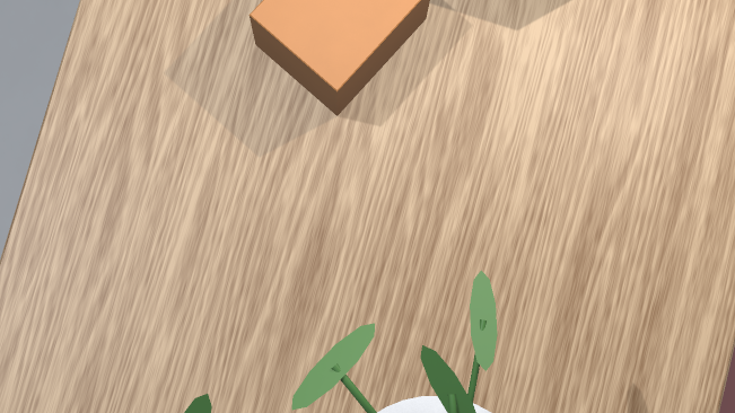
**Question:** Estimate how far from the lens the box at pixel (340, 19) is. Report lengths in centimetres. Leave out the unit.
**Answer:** 103

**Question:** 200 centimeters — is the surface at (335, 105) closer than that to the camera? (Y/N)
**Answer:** Y

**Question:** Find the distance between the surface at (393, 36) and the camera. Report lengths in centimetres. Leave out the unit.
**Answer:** 105

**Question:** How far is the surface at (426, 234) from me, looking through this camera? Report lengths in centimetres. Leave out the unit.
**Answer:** 109

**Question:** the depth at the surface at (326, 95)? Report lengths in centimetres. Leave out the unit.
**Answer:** 106

